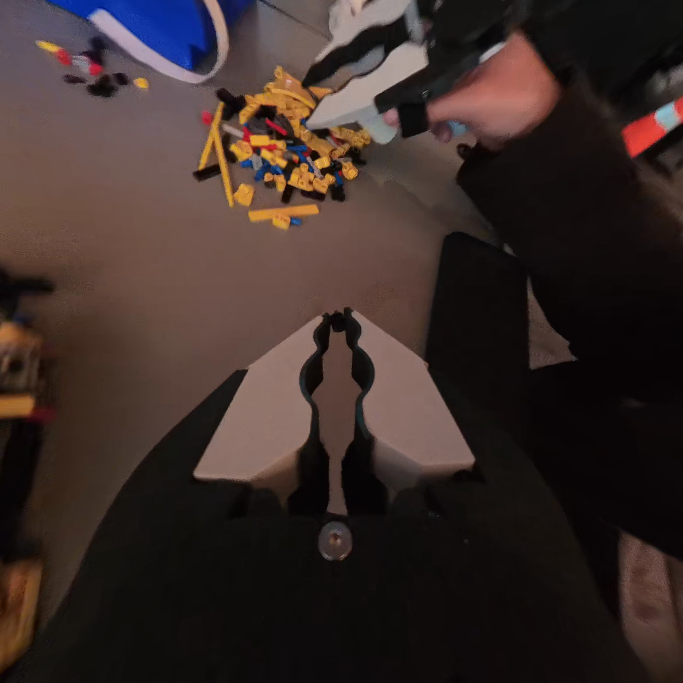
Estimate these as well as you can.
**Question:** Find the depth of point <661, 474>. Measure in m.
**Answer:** approximately 0.22 meters

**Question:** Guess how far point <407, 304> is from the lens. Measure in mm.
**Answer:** approximately 270 millimeters

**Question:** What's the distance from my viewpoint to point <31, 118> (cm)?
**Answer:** approximately 22 centimeters

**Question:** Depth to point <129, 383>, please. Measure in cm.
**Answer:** approximately 18 centimeters

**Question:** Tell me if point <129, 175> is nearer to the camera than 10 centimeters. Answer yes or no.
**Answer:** no

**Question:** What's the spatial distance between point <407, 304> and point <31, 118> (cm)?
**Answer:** approximately 33 centimeters

